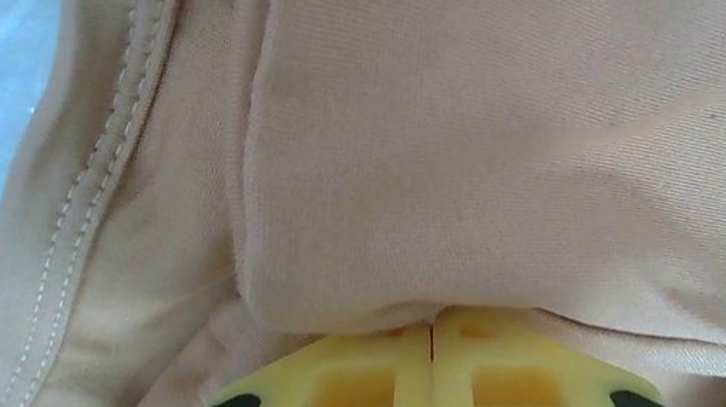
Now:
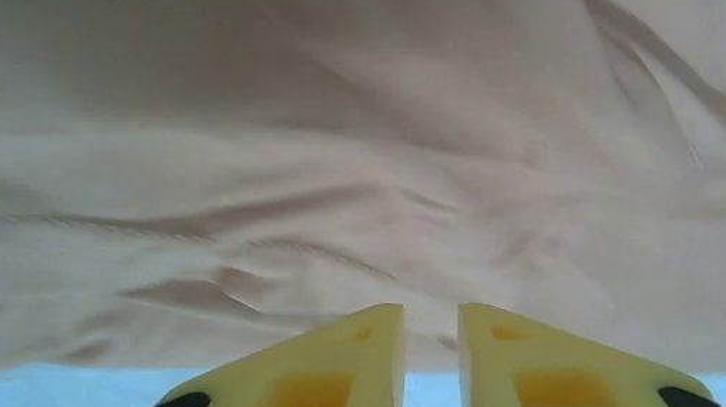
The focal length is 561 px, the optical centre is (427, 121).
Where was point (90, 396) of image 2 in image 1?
out of view
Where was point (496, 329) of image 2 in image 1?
on the gripper
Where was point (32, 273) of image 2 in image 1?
out of view
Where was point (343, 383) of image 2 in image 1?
on the gripper
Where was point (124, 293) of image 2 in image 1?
out of view
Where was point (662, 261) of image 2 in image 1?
out of view
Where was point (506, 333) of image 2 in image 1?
on the gripper
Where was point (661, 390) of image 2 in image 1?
on the gripper
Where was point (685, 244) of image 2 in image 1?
out of view
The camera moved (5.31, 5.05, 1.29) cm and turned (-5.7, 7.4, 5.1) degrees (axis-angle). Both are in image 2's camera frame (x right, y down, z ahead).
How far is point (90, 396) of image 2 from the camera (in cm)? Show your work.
Match in image 1: out of view, so can't triangulate
Depth ≈ 14.6 cm
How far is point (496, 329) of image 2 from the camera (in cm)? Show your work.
Match in image 1: it moves with the camera, so can't triangulate
Depth ≈ 8.0 cm
